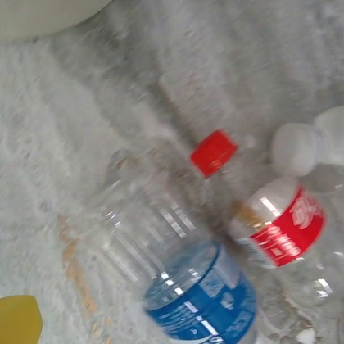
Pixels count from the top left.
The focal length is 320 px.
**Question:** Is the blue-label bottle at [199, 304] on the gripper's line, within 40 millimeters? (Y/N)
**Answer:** N

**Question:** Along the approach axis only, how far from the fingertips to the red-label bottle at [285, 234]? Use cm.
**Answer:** 10.4 centimeters

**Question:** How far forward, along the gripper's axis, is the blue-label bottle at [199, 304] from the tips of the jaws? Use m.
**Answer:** 0.068 meters

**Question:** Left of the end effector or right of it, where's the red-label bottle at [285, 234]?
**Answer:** right

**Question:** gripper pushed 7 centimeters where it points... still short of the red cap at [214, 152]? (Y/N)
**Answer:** Y

